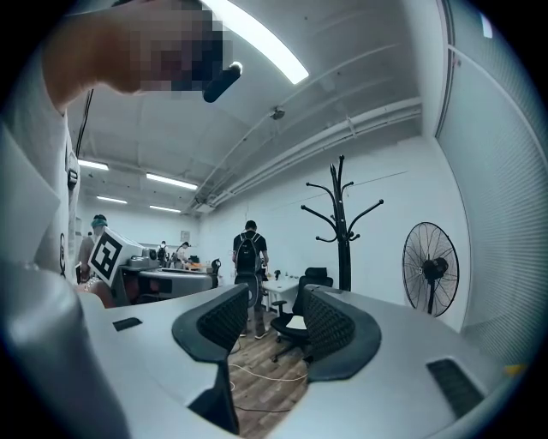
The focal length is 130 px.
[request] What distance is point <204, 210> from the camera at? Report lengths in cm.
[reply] Roughly 457.9 centimetres from the viewpoint.
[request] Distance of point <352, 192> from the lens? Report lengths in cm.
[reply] Roughly 166.4 centimetres.
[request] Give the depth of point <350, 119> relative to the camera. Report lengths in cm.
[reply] Point <350, 119> sits about 116.3 centimetres away.
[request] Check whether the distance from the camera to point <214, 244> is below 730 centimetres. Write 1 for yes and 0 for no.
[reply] 1
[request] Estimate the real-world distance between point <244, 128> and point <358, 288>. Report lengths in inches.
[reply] About 134.3 inches apart.
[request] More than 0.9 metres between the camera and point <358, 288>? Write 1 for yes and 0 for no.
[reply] 1
